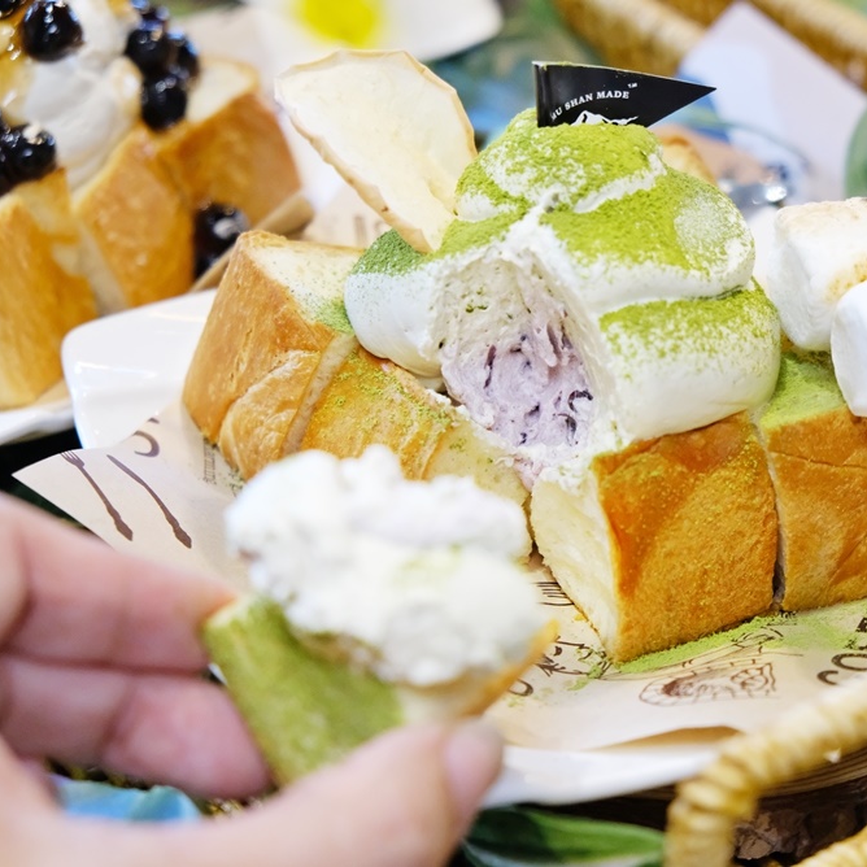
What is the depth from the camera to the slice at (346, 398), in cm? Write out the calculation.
Edges: (241, 236), (523, 506)
True size across the view: about 8.3 cm
Size in pixels = sqrt((523 - 241)^2 + (506 - 236)^2) = 390 px
Focal length: about 2200 px
Distance from the camera = focal length * true size / size in pixels = 2200 * 8.3 / 390 = 46.8 cm
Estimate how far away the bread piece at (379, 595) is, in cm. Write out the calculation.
Edges: (204, 645), (526, 526)
True size across the view: about 5.2 cm
Size in pixels = sqrt((526 - 204)^2 + (645 - 526)^2) = 343 px
Distance from the camera = focal length * true size / size in pixels = 2200 * 5.2 / 343 = 33.4 cm
